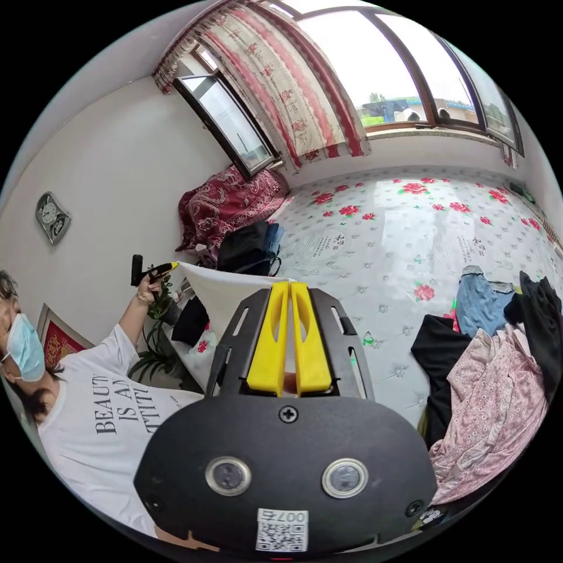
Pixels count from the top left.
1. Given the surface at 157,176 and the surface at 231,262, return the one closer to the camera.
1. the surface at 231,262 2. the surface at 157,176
1. the surface at 231,262
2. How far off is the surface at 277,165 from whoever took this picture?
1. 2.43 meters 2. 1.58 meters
2. 1.58 meters
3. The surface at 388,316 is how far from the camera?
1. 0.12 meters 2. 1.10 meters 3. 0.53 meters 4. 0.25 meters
3. 0.53 meters
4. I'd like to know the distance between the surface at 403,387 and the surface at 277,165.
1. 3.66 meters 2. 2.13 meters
2. 2.13 meters
